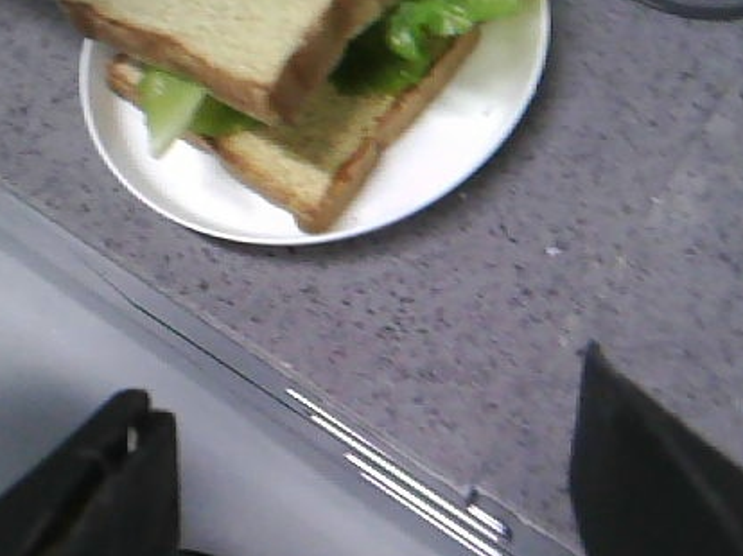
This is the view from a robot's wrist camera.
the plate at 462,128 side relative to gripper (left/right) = right
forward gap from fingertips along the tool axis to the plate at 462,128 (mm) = 223
